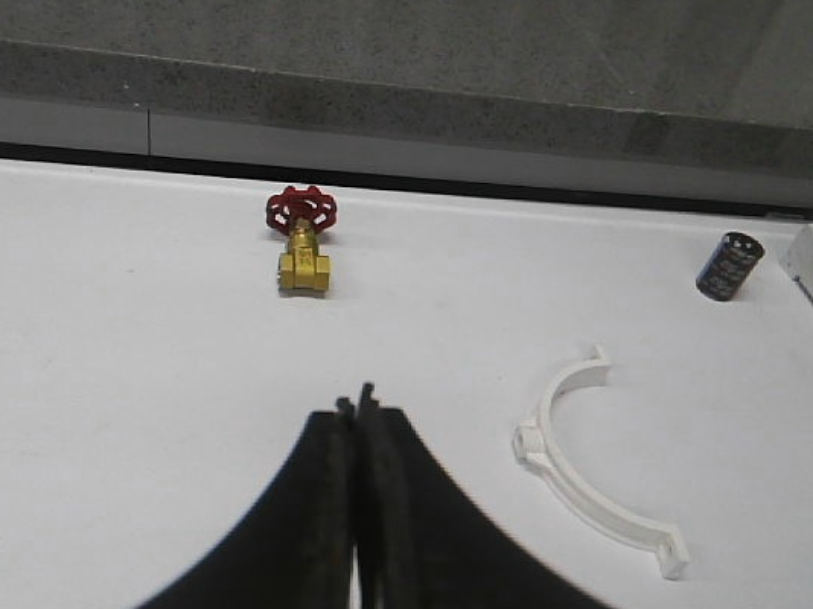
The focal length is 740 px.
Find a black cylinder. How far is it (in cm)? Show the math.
Position in the image: (737, 251)
Endpoints: (709, 297), (749, 236)
Size in the image = √((749 - 709)² + (297 - 236)²) = 73 px
Physical size ≈ 5.4 cm
Depth = focal length · physical size / size in the image = 740 · 5.4 / 73 = 54.7 cm
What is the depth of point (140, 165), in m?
0.597
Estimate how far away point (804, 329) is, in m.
0.570
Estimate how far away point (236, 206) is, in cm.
57.5
